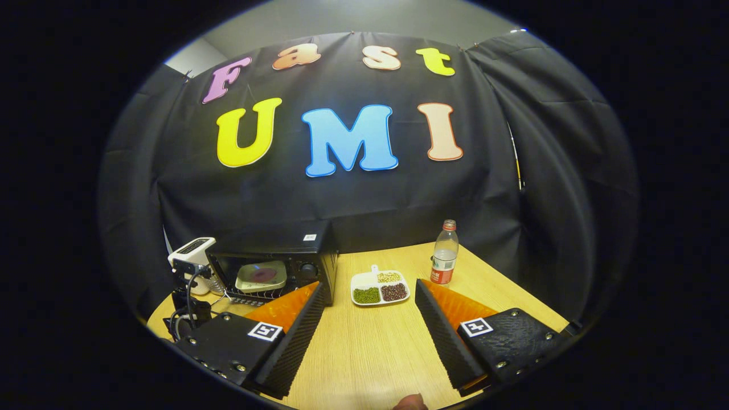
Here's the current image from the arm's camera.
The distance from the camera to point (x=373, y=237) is 77.1 centimeters.
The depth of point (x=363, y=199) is 73.7 centimeters.
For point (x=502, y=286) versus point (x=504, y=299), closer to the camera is point (x=504, y=299).
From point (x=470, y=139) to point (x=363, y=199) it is 62.3 centimeters.
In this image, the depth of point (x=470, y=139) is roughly 72.2 centimeters.
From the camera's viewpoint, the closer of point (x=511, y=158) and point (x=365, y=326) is point (x=365, y=326).
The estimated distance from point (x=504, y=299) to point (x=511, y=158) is 79.6 centimeters.
